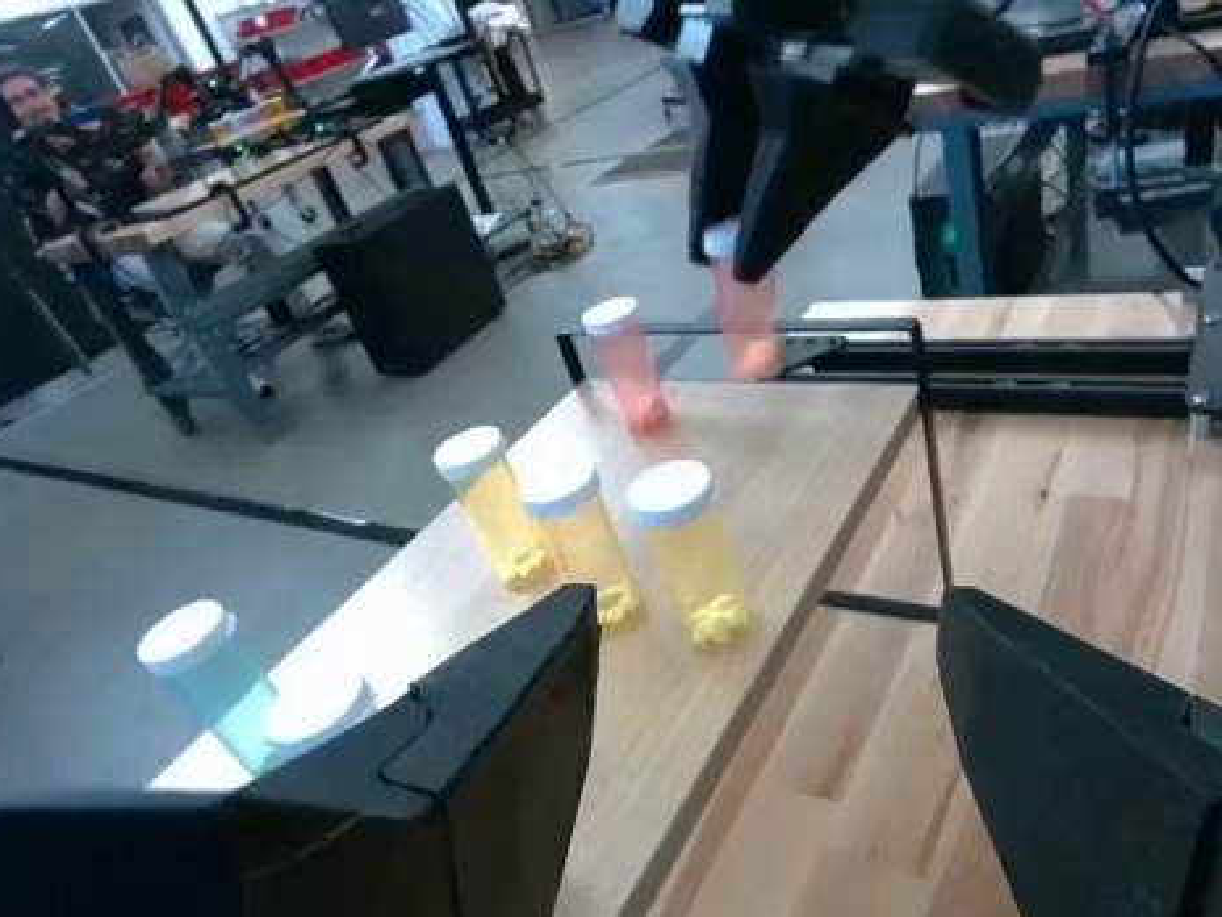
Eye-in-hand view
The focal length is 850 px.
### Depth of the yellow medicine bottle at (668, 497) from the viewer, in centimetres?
25.4 centimetres

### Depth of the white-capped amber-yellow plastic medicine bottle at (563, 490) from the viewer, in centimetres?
27.3 centimetres

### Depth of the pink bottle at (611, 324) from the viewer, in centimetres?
38.8 centimetres

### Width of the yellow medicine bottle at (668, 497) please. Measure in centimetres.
2.3 centimetres

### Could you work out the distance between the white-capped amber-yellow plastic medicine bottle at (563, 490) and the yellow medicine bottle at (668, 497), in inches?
1.5 inches

